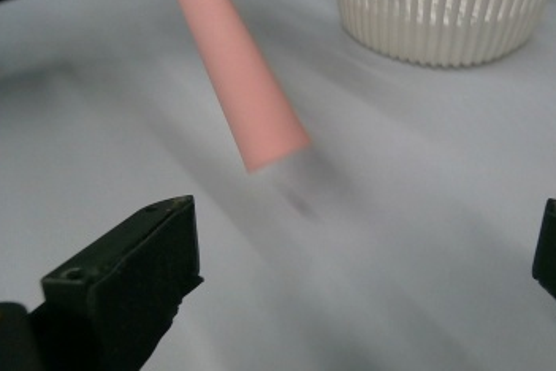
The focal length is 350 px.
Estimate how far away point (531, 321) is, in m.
0.124
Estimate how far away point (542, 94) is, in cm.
20.1
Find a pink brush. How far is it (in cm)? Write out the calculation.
Pixel: (266, 129)
Edge pixels: (213, 81), (262, 59)
Size in pixels = sqrt((262 - 213)^2 + (81 - 59)^2) = 54 px
Physical size ≈ 2.2 cm
Distance from the camera = focal length * physical size / size in pixels = 350 * 2.2 / 54 = 14.3 cm
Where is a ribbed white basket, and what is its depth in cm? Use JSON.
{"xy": [436, 27], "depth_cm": 20.5}
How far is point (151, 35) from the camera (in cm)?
31.1
